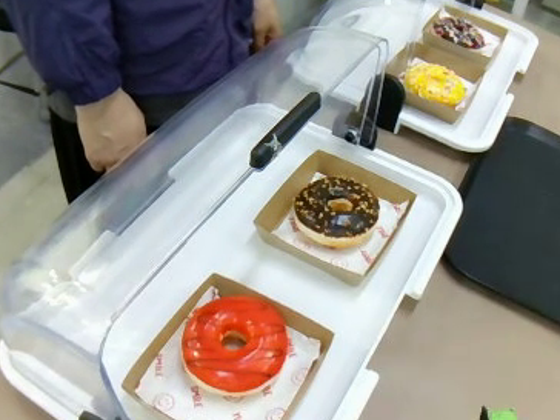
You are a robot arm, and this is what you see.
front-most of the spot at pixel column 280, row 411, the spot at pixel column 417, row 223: spot at pixel column 280, row 411
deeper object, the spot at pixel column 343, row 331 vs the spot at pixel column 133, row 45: spot at pixel column 133, row 45
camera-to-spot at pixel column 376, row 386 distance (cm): 47.8
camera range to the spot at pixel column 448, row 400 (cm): 47.2
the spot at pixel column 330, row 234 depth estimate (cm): 55.9
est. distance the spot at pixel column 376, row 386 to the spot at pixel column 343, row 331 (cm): 6.0
